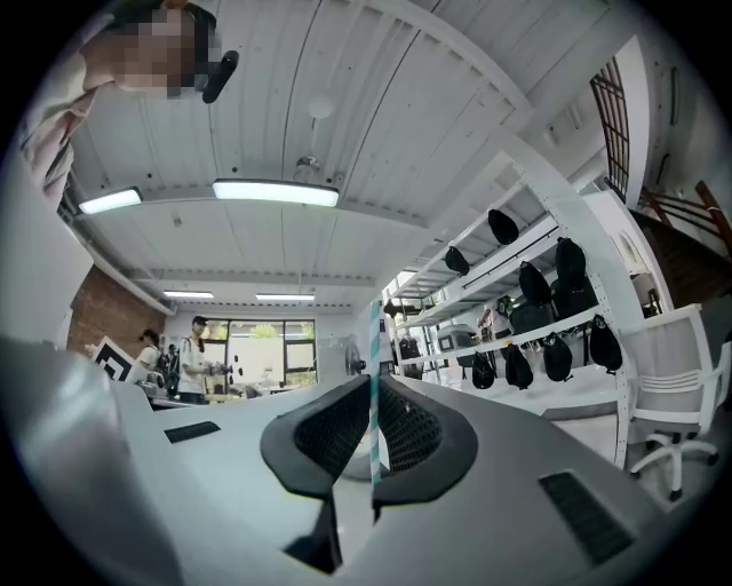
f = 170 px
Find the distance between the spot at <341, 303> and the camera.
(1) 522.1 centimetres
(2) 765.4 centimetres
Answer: 1
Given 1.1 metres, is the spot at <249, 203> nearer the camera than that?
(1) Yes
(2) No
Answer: 2
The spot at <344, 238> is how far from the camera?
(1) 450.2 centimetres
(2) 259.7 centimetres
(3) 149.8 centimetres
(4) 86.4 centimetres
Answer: 2
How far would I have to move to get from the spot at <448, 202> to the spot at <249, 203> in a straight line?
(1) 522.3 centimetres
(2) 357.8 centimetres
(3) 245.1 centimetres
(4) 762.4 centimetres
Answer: 3
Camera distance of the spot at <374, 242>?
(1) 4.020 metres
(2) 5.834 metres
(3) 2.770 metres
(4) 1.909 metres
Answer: 3
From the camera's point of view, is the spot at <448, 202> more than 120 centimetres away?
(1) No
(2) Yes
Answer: 2
